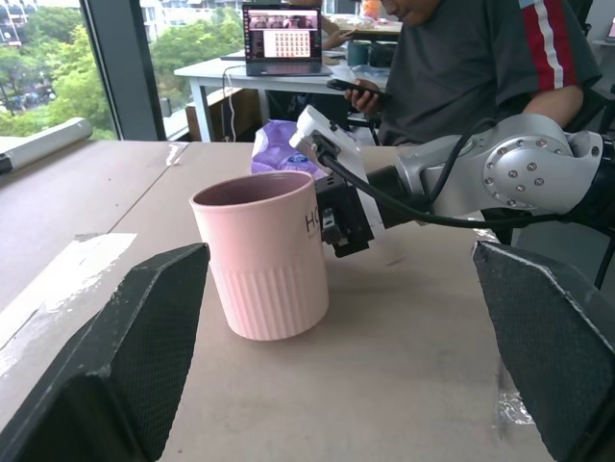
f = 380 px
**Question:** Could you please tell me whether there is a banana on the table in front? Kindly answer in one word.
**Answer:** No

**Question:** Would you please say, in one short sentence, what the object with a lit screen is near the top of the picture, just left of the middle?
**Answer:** It is an open laptop.

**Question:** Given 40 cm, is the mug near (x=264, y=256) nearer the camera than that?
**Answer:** Yes.

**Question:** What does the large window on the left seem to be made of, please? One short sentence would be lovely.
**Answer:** The window seems to be made of clear glass in a dark frame.

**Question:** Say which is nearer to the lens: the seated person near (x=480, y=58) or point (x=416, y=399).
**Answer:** Point (x=416, y=399).

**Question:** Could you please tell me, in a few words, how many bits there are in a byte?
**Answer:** Eight bits

